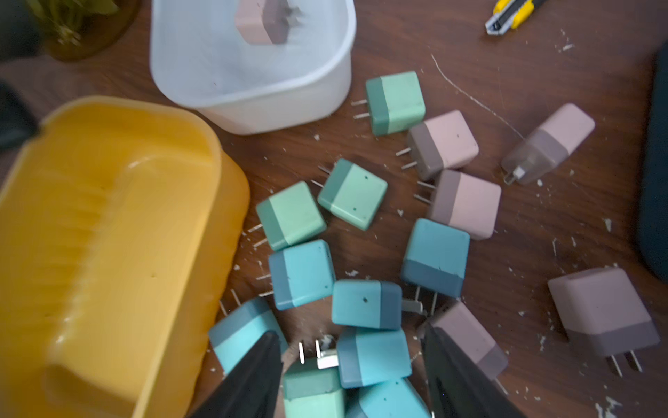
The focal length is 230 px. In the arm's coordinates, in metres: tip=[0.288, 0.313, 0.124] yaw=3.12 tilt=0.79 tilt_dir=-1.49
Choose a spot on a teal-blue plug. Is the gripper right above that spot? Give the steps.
Teal-blue plug: pixel (370, 356)
Spot straight below the gripper: (355, 323)
Gap right in the picture ≈ 0.009 m
Gap up in the picture ≈ -0.019 m
Picture right, in the arm's axes = (cos(yaw), sin(yaw)) = (cos(3.12), sin(3.12)) = (-1.000, 0.022)
Picture up, in the arm's axes = (-sin(yaw), cos(yaw)) = (-0.022, -1.000)
Move = gap right × picture right + gap up × picture up = 0.009 × (-1.000, 0.022) + (-0.019) × (-0.022, -1.000) = (-0.009, 0.019) m
New position = tip + move = (0.288, 0.313) + (-0.009, 0.019) = (0.279, 0.332) m
Distance to move = √((-0.009)² + 0.019²) = 0.021 m
Lined up (within 0.02 m)? 0.021 ≥ 0.02, so no
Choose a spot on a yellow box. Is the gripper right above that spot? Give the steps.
Yellow box: pixel (124, 193)
Spot straight below the gripper: (355, 323)
Gap right in the picture ≈ -0.241 m
Gap up in the picture ≈ 0.107 m
Picture right, in the arm's axes = (cos(yaw), sin(yaw)) = (cos(3.12), sin(3.12)) = (-1.000, 0.022)
Picture up, in the arm's axes = (-sin(yaw), cos(yaw)) = (-0.022, -1.000)
Move = gap right × picture right + gap up × picture up = -0.241 × (-1.000, 0.022) + 0.107 × (-0.022, -1.000) = (0.239, -0.112) m
New position = tip + move = (0.288, 0.313) + (0.239, -0.112) = (0.527, 0.201) m
Distance to move = √(0.239² + (-0.112)²) = 0.264 m
Lined up (within 0.02 m)? 0.264 ≥ 0.02, so no
